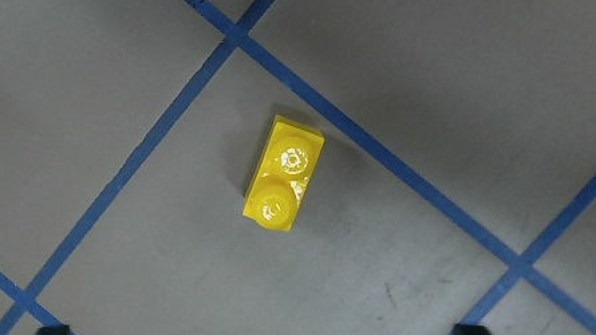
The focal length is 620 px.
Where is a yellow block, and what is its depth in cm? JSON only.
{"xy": [295, 145], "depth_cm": 36.2}
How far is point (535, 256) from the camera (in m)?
0.405
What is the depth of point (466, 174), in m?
0.404
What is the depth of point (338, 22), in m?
0.402
